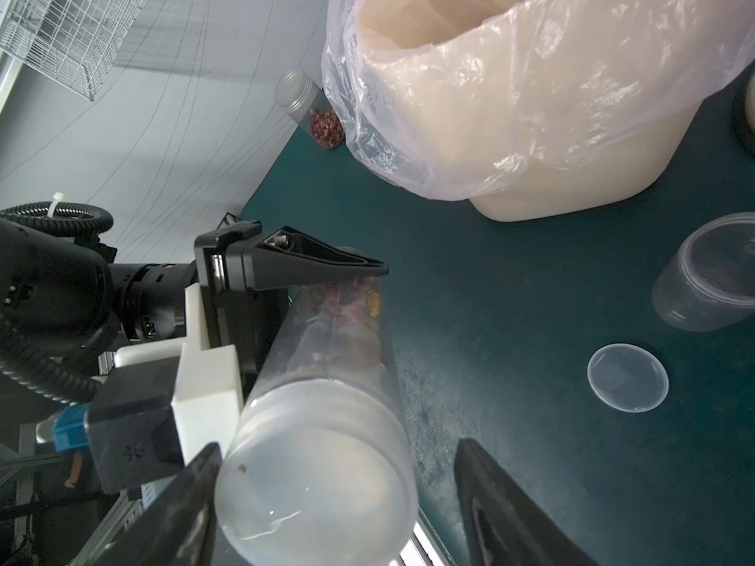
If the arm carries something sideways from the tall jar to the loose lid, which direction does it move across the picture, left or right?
right
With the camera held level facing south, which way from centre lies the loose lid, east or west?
west
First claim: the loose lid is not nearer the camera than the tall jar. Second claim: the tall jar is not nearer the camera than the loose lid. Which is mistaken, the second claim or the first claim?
the second claim
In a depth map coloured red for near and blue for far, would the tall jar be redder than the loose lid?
yes
